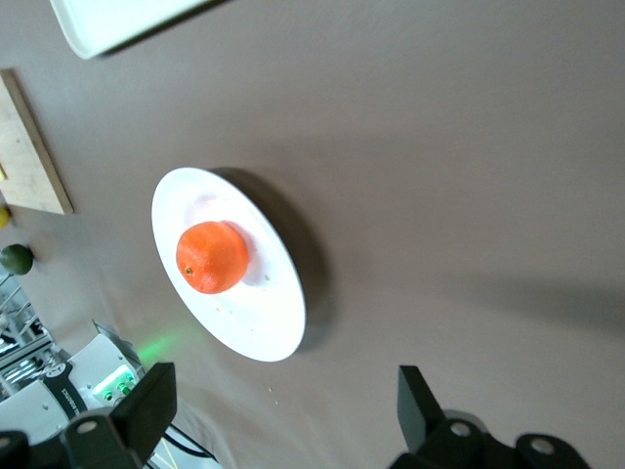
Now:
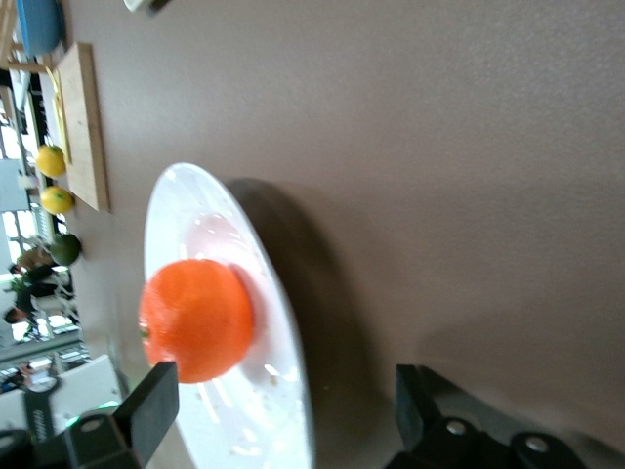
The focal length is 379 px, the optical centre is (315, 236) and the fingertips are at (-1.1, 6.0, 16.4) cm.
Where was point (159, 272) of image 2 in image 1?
[183, 234]
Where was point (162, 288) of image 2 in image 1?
[192, 242]
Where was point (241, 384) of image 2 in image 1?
[246, 289]
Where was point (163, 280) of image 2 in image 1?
[190, 238]
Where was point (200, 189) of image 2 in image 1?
[196, 180]
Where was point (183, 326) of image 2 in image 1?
[212, 259]
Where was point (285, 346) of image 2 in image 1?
[271, 255]
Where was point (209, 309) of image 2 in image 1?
[223, 246]
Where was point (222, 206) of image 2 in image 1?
[213, 188]
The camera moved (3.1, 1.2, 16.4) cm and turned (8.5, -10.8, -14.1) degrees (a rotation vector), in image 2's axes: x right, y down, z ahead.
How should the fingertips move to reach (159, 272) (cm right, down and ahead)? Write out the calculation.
Match in image 1: (183, 234)
Lens distortion: small
With the camera's turn undone = (183, 234) rotated by (-8.5, 10.8, 14.1) degrees = (256, 267)
Disparity in x = 256 - 159 = 97 px
Pixels from centre = 256 - 315 = -59 px
Depth = (focal length × move right - pixels from centre × move ahead) / disparity = (379 × 3.1 - (-59) × 16.4) / 97 = (1174.9 - (-967.6)) / 97 = 2142.5 / 97 = 22.1 cm
Right of the camera = (x - centre x) × depth / focal length = (159 - 315) × 22.1 / 379 = -9.1 cm
Down from the camera = (y - centre y) × depth / focal length = (272 - 236) × 22.1 / 379 = 2.1 cm
From the fingertips = (right, down, depth) - fingertips = (-9.1, 2.1, 22.1) - (-1.1, 6.0, 16.4) = (-8.0, -3.9, 5.7) cm
Between the fingers? no
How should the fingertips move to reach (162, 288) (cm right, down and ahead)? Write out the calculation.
Match in image 1: (192, 242)
Lens distortion: small
With the camera's turn undone = (192, 242) rotated by (-8.5, 10.8, 14.1) degrees = (261, 276)
Disparity in x = 261 - 162 = 99 px
Pixels from centre = 261 - 315 = -54 px
Depth = (focal length × move right - pixels from centre × move ahead) / disparity = (379 × 3.1 - (-54) × 16.4) / 99 = (1174.9 - (-885.6)) / 99 = 2060.5 / 99 = 20.8 cm
Right of the camera = (x - centre x) × depth / focal length = (162 - 315) × 20.8 / 379 = -8.4 cm
Down from the camera = (y - centre y) × depth / focal length = (288 - 236) × 20.8 / 379 = 2.9 cm
From the fingertips = (right, down, depth) - fingertips = (-8.4, 2.9, 20.8) - (-1.1, 6.0, 16.4) = (-7.3, -3.1, 4.4) cm
Between the fingers? no
